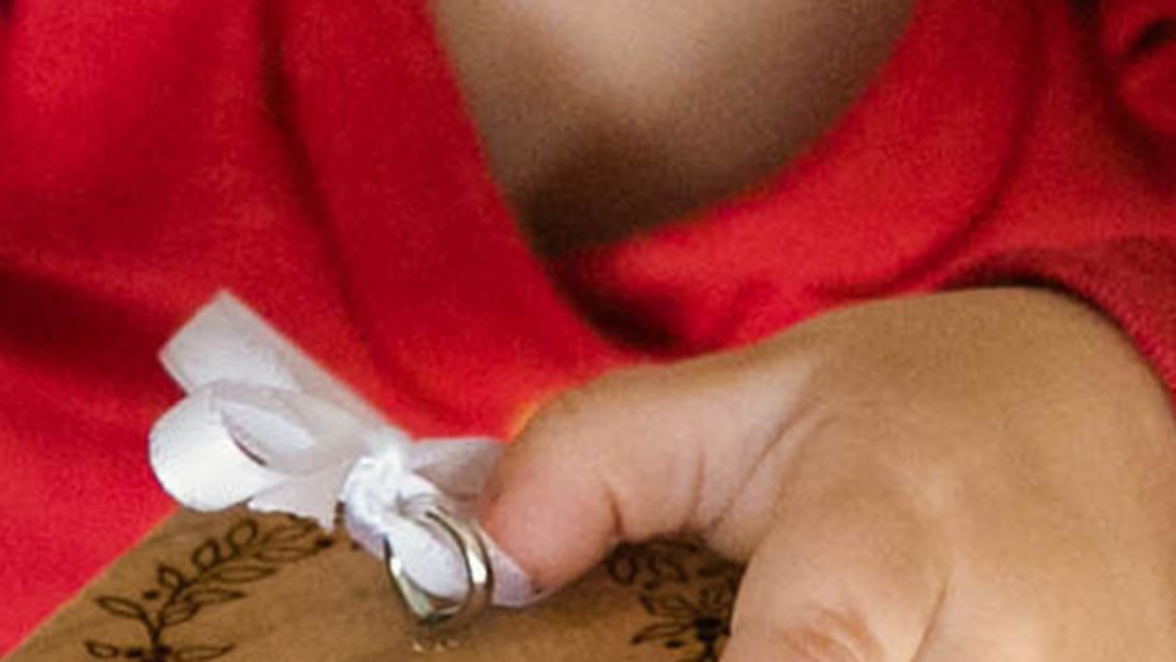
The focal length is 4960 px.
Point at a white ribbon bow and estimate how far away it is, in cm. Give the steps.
Position in the image: (324, 462)
Endpoints: (166, 360), (533, 592)
Span in the image = √((533 − 166)² + (592 − 360)²) = 434 px
Real span ≈ 3.1 cm
Distance = focal length × real span / span in the image = 4960 × 3.1 / 434 = 35.4 cm
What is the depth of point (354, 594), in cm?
35.7
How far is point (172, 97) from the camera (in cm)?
44.2
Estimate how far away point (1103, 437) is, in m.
0.357
